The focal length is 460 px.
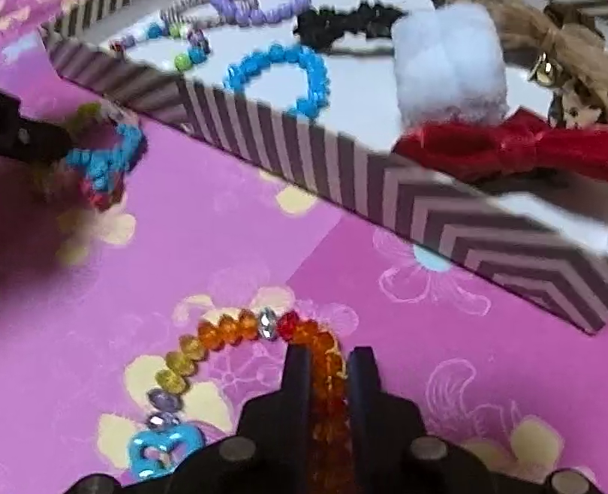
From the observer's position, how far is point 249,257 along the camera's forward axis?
163 mm

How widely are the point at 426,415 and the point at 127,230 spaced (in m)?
0.13

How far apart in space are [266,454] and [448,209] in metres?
0.09

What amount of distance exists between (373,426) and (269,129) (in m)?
0.11

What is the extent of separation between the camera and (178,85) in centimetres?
17.5

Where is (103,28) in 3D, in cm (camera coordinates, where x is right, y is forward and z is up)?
(-13.9, 26.8, 14.8)

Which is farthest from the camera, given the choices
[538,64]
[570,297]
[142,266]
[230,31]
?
[230,31]

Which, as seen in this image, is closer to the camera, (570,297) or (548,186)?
(570,297)

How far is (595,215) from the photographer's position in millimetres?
159

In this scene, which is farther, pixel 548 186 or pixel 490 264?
pixel 548 186

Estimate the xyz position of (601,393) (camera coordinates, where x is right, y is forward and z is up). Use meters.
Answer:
(0.095, 0.119, -0.047)

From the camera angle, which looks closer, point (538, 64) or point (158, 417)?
point (158, 417)

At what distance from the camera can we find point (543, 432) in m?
0.12

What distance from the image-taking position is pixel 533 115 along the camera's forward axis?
18.6cm

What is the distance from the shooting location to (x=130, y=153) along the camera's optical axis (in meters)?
0.19

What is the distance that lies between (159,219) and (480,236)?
0.393ft

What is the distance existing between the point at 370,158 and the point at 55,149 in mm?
148

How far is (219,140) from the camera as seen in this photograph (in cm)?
18.8

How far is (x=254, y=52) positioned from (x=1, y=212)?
0.15 m

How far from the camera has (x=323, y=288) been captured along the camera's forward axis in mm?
153

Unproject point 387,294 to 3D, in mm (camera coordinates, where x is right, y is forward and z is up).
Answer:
(28, 150, -16)

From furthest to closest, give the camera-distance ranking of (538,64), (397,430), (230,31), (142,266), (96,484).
(230,31), (538,64), (142,266), (397,430), (96,484)

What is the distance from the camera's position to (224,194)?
0.18 m
